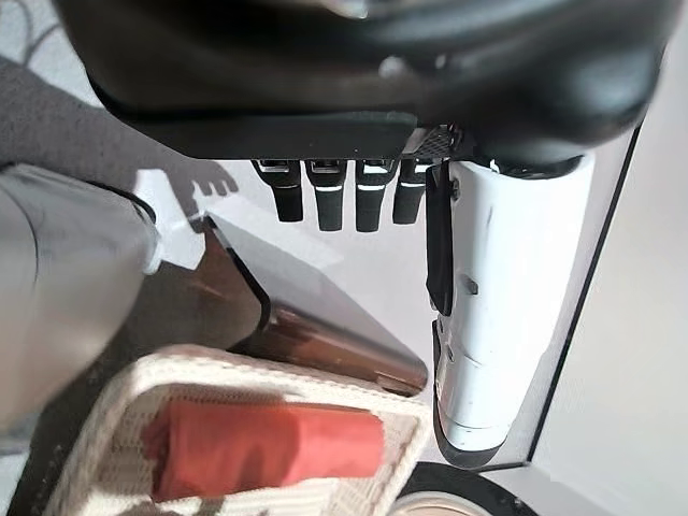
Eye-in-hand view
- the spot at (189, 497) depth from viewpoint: 25 centimetres
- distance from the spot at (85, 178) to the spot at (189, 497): 44 centimetres
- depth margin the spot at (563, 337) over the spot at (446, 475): 90 centimetres
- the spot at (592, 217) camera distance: 148 centimetres
